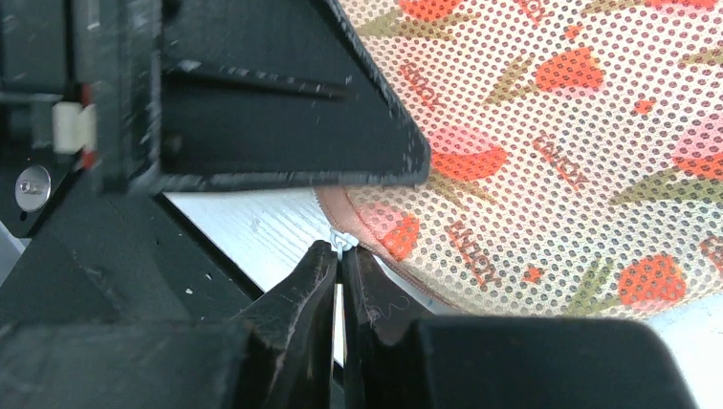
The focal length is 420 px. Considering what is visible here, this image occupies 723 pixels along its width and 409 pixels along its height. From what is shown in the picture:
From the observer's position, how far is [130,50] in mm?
70

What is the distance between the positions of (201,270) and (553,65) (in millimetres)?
193

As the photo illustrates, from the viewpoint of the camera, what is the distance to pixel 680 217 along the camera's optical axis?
0.427 ft

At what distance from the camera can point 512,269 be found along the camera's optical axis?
12.8 centimetres

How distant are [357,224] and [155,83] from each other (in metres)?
0.07

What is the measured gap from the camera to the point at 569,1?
15.3cm

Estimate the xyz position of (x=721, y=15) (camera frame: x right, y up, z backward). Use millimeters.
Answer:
(118, 62, -138)

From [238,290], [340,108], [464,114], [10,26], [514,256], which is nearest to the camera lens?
[10,26]

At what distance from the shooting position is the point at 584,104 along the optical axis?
14.3 centimetres

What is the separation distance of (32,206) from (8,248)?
3.7 centimetres

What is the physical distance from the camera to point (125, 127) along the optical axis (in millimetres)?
72

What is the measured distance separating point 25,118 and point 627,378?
338 mm

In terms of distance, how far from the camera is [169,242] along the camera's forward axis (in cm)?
23.1

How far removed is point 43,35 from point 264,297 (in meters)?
0.07

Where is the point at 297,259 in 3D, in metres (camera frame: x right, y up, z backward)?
(-0.032, -0.028, -0.210)

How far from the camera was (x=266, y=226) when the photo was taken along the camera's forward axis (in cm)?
21.7

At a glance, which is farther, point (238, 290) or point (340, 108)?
point (238, 290)

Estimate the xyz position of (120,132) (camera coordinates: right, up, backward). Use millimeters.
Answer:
(-43, 13, -72)

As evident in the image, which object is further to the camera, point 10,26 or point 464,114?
point 464,114

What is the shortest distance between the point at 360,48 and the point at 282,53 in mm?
20

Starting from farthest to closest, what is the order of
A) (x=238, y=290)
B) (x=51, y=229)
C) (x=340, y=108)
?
(x=51, y=229)
(x=238, y=290)
(x=340, y=108)

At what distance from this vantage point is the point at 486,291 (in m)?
0.13

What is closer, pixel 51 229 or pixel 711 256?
pixel 711 256
